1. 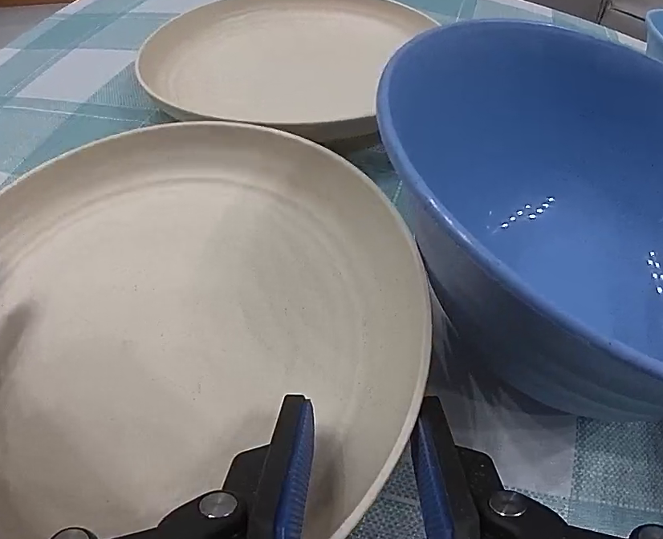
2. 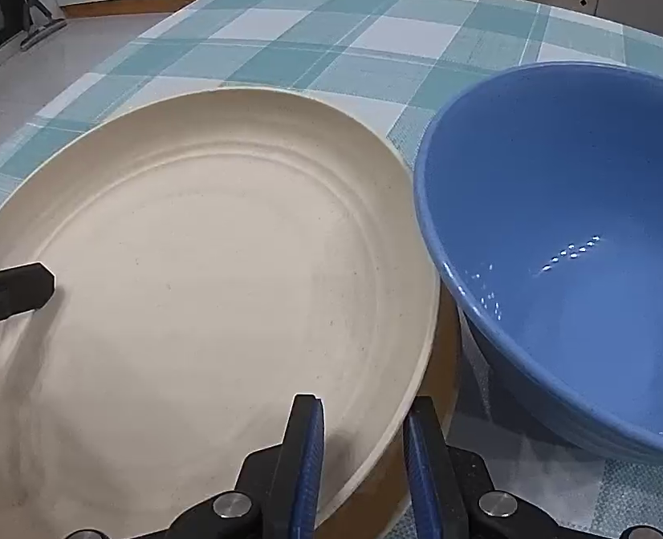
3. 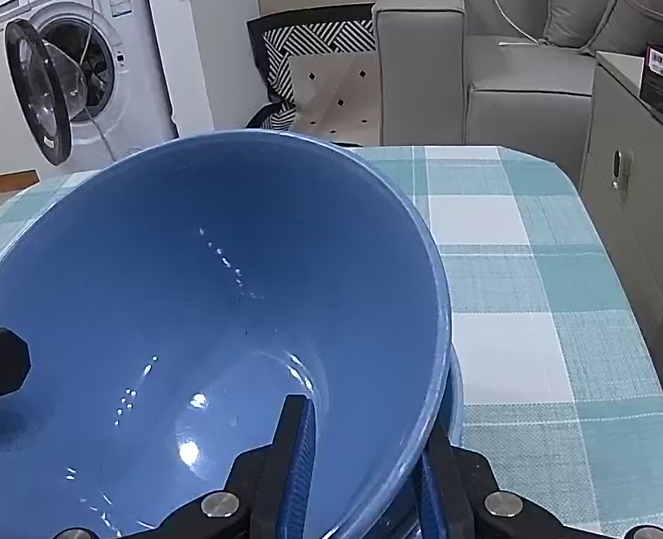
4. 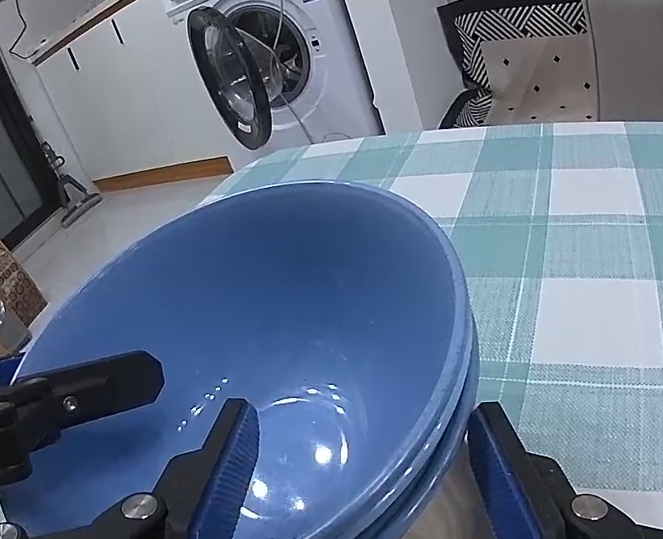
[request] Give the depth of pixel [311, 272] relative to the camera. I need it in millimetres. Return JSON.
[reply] {"answer_mm": 208}
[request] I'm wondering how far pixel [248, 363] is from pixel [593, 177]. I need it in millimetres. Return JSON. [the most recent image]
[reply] {"answer_mm": 322}
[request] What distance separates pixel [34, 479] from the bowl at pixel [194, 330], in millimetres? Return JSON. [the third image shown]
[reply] {"answer_mm": 91}
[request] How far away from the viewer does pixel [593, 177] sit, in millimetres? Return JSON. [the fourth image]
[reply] {"answer_mm": 368}
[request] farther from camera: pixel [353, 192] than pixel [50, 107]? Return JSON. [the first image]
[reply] {"answer": false}
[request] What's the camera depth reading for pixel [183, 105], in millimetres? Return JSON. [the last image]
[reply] {"answer_mm": 1846}
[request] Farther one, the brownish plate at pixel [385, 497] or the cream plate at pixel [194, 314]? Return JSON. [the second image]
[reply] {"answer": "cream plate"}
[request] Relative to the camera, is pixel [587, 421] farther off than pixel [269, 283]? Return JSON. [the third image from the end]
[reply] {"answer": false}
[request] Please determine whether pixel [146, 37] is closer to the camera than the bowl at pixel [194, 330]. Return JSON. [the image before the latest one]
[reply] {"answer": false}
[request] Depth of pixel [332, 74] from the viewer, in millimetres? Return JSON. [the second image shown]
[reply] {"answer_mm": 352}
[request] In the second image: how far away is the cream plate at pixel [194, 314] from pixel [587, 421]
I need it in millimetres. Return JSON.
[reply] {"answer_mm": 131}
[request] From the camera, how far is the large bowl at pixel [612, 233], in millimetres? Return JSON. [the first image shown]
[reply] {"answer_mm": 188}
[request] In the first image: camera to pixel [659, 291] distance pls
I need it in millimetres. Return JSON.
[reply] {"answer_mm": 168}
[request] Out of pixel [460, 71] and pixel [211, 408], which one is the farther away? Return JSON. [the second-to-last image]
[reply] {"answer": "pixel [460, 71]"}
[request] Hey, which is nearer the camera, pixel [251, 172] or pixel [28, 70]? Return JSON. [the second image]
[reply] {"answer": "pixel [251, 172]"}
